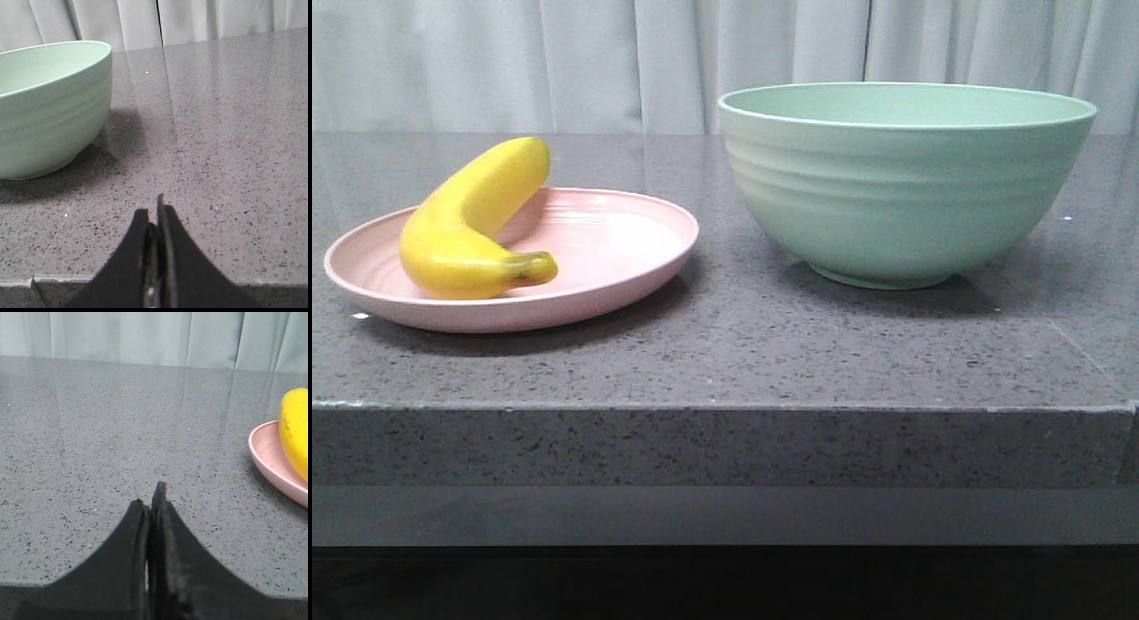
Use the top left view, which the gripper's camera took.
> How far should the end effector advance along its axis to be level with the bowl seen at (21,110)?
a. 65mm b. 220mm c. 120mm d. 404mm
c.
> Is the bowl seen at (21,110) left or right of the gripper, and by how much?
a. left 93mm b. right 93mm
a.
